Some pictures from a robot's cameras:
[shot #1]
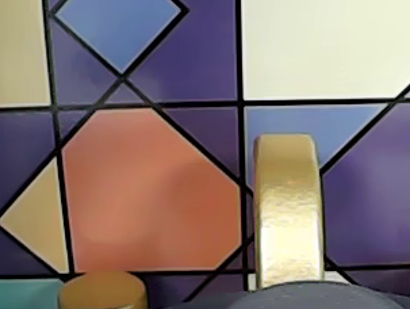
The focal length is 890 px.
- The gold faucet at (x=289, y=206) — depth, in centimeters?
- approximately 19.9 cm
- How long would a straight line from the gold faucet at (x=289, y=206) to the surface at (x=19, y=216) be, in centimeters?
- approximately 11.4 cm
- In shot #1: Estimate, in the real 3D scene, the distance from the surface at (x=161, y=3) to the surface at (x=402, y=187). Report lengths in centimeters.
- approximately 9.2 cm
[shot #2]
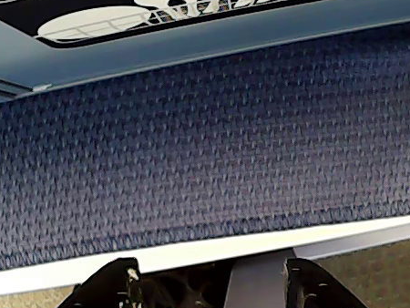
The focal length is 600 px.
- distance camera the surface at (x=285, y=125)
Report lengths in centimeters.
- approximately 32.7 cm
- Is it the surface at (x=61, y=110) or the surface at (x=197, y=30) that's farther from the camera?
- the surface at (x=61, y=110)
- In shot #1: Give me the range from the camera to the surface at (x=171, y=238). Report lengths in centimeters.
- approximately 28.1 cm
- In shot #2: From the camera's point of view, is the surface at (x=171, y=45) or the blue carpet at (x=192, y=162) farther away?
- the blue carpet at (x=192, y=162)
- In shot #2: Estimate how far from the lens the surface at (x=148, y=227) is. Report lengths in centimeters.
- approximately 33.7 cm
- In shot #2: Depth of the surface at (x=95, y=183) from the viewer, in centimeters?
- approximately 33.5 cm
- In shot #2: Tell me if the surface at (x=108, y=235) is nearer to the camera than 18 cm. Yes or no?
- no
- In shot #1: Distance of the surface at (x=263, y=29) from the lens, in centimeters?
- approximately 25.5 cm
